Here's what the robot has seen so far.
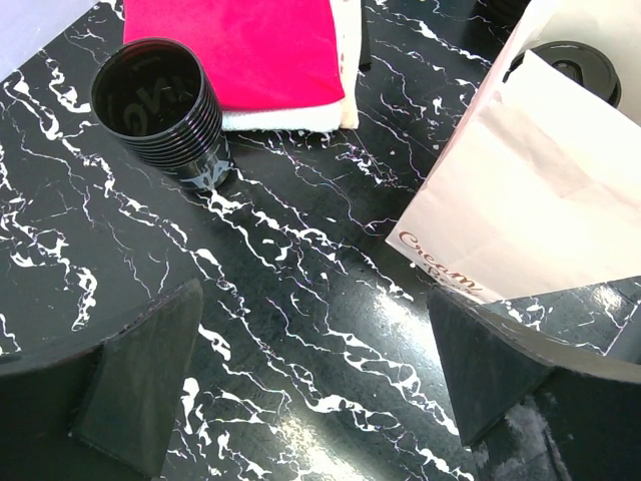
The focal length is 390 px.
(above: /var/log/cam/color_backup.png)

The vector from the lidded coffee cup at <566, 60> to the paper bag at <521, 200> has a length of 18.9 cm.
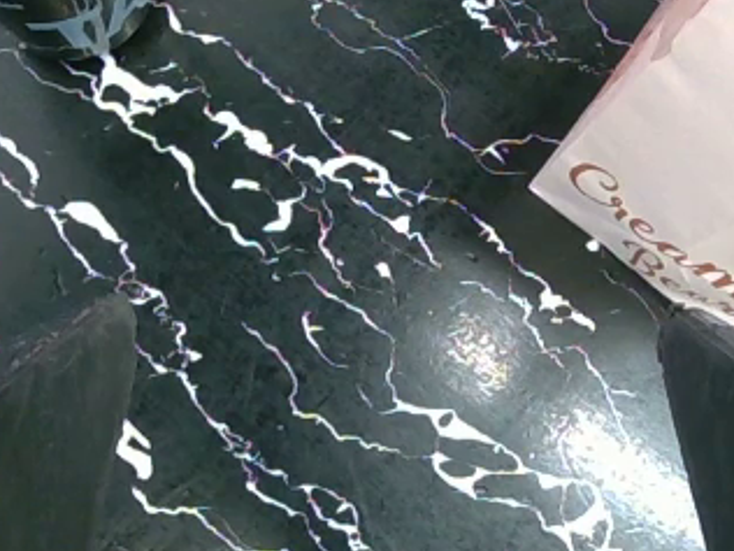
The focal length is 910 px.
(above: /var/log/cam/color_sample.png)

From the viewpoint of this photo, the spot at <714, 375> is 12.5 cm away.
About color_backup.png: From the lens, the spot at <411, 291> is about 39.1 cm away.
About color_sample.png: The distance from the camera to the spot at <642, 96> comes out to 26.5 cm.
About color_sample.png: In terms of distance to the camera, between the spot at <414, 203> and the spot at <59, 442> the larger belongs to the spot at <414, 203>.
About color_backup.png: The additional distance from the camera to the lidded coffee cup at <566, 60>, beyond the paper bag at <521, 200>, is 10.8 cm.
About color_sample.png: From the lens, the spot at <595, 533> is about 36.4 cm away.
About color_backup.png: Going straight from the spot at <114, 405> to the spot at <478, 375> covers 9.0 cm.
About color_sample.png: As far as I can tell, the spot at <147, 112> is 38.7 cm from the camera.
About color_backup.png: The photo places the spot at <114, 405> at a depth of 8.5 cm.
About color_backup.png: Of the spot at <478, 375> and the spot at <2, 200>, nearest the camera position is the spot at <478, 375>.
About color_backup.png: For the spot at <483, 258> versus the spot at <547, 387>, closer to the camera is the spot at <547, 387>.
